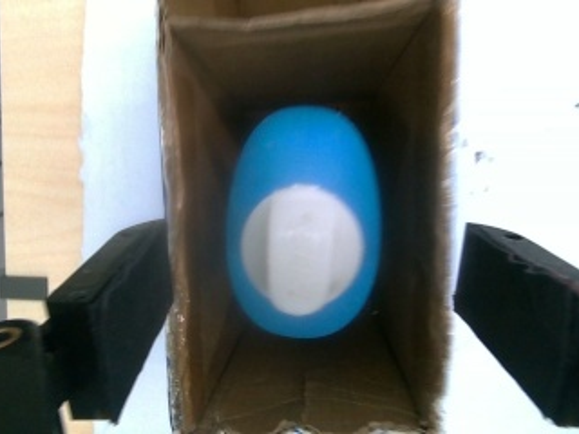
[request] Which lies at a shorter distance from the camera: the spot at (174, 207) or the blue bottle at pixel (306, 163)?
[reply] The blue bottle at pixel (306, 163)
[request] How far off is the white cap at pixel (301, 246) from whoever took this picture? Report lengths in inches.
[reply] Approx. 4.0 in
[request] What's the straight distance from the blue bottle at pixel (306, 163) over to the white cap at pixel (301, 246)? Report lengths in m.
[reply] Approx. 0.028 m
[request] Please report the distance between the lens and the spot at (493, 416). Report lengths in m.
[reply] Approx. 0.298 m
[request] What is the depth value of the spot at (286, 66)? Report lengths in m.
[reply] Approx. 0.176 m
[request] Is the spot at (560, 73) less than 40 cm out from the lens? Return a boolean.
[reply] True
